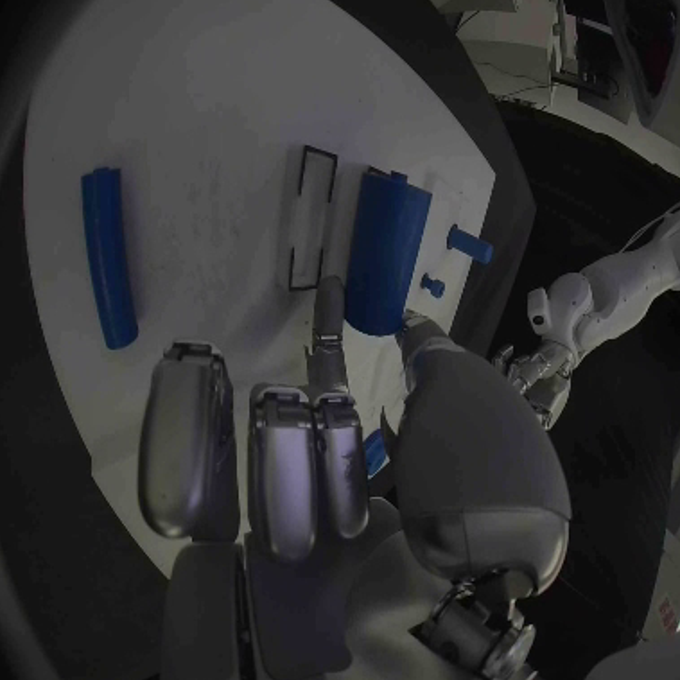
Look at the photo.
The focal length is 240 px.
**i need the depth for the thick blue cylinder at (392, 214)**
0.10 m.

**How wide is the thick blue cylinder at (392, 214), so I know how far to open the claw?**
0.03 m.

